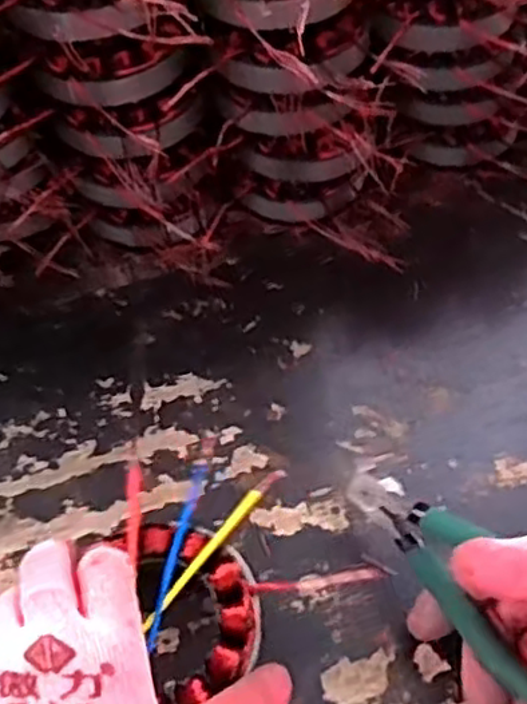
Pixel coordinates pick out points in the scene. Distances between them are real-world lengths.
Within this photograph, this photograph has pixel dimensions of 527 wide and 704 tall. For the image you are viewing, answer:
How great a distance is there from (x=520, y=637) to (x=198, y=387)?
200 mm

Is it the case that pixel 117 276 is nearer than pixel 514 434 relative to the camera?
No

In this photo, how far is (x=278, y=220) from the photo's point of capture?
19.00 inches

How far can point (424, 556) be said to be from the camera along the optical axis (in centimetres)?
35.4

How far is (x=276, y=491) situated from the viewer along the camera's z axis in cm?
40.6

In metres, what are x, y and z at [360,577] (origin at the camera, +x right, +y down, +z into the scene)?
(0.044, 0.100, 0.367)

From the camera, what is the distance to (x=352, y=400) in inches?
17.01

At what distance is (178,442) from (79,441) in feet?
0.170

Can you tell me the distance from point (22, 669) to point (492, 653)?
0.182m

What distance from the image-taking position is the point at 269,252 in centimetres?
48.6

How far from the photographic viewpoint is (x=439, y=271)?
1.547 feet

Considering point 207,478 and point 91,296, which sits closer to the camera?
point 207,478

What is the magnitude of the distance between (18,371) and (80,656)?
205 millimetres

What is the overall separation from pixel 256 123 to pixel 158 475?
0.645 ft

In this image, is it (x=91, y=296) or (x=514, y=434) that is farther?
(x=91, y=296)

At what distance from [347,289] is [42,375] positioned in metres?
0.179

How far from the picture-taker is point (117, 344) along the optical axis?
459mm

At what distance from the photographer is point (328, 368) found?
1.450 ft

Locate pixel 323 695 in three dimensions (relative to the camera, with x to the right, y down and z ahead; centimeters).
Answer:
(2.6, 14.7, 35.8)

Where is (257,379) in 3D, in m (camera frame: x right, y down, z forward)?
(-0.003, 0.014, 0.442)

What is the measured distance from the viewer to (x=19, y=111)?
428 millimetres
